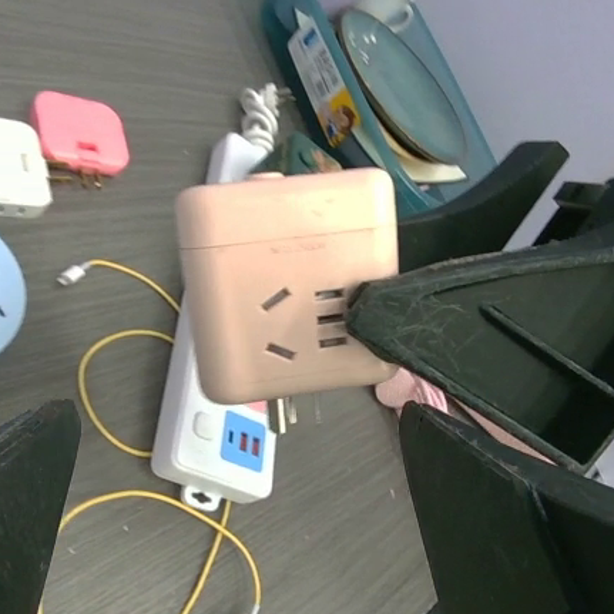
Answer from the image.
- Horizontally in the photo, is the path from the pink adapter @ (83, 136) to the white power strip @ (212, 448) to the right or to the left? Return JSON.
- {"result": "right"}
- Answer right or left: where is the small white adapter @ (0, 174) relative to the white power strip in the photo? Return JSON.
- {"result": "left"}
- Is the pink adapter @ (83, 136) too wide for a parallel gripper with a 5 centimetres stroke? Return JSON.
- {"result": true}
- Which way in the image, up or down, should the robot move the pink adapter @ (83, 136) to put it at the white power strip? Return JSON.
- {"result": "down"}
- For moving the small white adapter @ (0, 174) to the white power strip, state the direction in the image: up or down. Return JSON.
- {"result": "down"}
